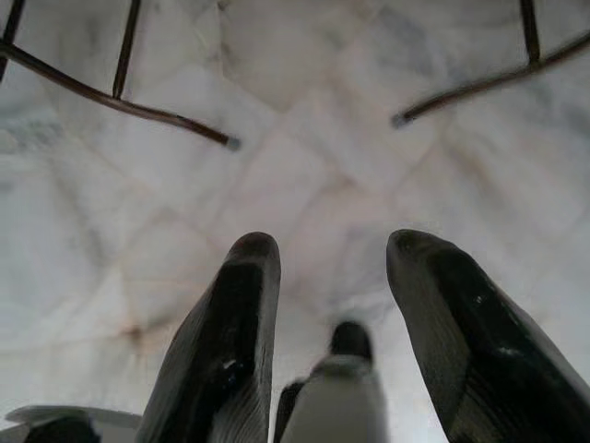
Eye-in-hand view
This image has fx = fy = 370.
the spot at (79, 294) or the spot at (68, 20) in front ... spot at (79, 294)
the spot at (117, 168) or the spot at (385, 188) in front ... spot at (385, 188)
the spot at (204, 213) depth value (millimetres) ... 749
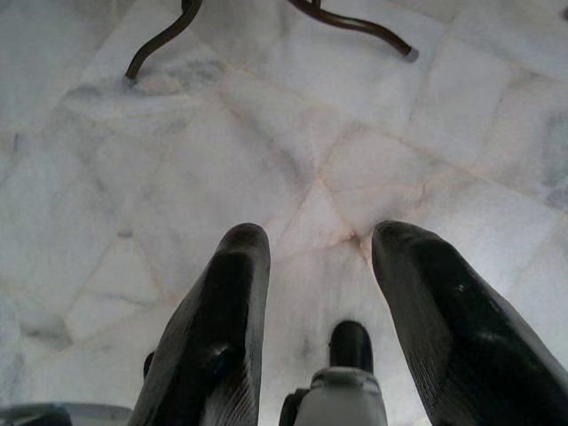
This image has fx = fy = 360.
the spot at (102, 116) or the spot at (540, 290) in front ... spot at (540, 290)
the spot at (280, 22) or the spot at (294, 268) in front ... spot at (294, 268)
the spot at (202, 240) depth value (millimetres) ... 728
